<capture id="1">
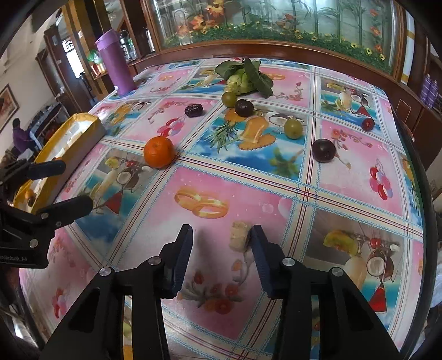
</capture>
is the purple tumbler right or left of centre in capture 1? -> left
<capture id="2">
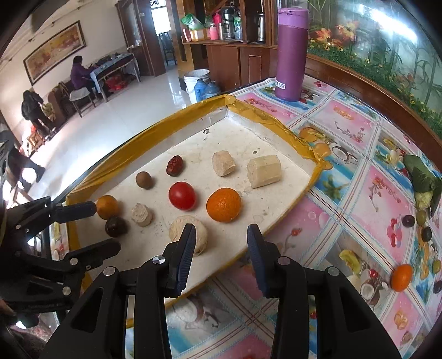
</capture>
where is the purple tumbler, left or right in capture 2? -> right
